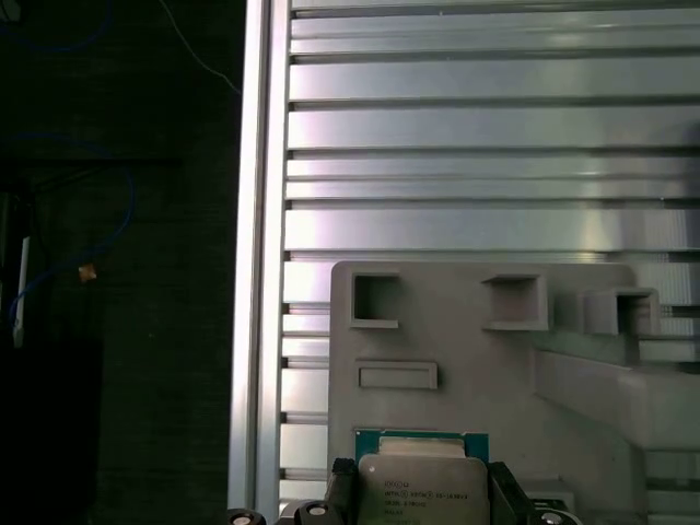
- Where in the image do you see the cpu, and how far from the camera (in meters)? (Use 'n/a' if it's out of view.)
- (421, 481), 0.14 meters
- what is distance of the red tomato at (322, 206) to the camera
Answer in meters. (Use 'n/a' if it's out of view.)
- n/a
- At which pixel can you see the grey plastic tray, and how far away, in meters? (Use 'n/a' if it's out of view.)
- (470, 328), 0.31 meters
